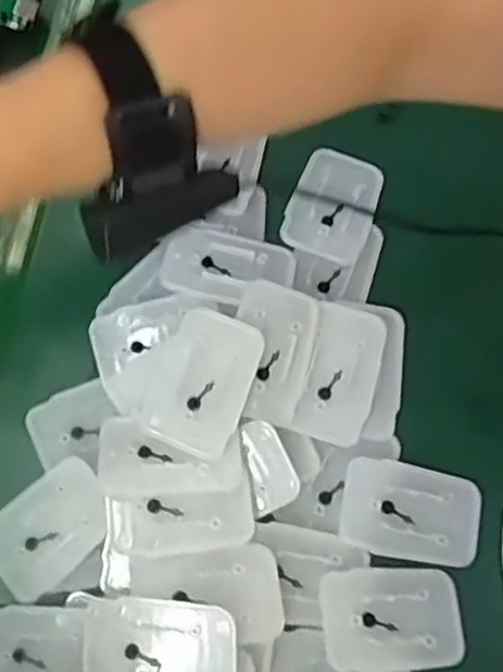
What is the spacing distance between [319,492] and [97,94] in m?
0.230

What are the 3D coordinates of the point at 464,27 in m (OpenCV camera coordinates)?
(0.072, -0.108, 0.263)

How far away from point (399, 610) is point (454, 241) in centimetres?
18.6

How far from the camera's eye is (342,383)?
386 millimetres

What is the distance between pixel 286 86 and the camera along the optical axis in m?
0.295

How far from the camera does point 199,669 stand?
329 mm

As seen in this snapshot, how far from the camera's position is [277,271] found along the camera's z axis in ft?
1.306

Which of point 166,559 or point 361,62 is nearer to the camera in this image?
point 361,62

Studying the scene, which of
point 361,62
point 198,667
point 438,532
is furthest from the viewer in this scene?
point 438,532

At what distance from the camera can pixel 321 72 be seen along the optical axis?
0.955 feet

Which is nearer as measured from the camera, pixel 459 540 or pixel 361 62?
pixel 361 62

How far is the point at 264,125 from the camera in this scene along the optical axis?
309mm

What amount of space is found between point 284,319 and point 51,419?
13.3cm

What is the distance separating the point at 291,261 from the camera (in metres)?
0.402

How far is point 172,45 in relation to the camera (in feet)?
0.924

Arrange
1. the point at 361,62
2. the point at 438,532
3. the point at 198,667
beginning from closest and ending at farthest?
the point at 361,62 < the point at 198,667 < the point at 438,532

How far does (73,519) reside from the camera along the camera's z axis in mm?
357

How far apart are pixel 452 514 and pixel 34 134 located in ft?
0.896

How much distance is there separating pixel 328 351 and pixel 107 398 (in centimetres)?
11.8

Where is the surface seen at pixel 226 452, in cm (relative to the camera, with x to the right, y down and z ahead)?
(-1.5, 5.6, 35.8)

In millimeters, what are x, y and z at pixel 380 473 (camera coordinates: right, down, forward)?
(61, 68, 385)

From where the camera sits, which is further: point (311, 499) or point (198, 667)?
point (311, 499)

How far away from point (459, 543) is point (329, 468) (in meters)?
0.071
